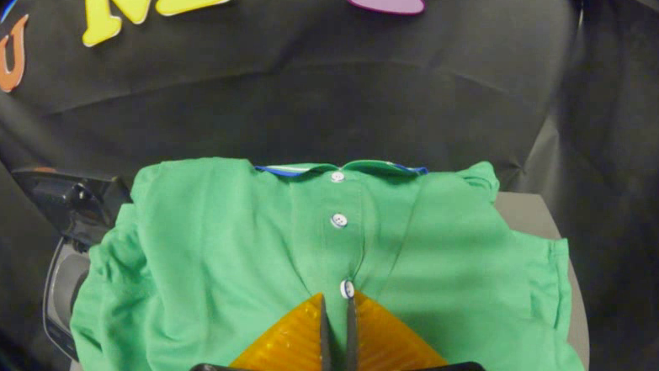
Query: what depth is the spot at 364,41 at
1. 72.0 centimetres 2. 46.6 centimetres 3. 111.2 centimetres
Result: 2
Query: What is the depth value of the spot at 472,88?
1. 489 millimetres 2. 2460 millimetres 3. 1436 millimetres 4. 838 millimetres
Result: 1
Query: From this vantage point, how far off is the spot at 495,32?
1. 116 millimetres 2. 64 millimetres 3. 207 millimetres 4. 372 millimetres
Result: 4
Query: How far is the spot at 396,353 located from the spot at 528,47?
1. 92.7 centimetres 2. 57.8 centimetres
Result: 2
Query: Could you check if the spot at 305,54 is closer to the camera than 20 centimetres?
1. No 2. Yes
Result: 1
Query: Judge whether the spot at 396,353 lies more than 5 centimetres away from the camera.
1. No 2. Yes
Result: 2
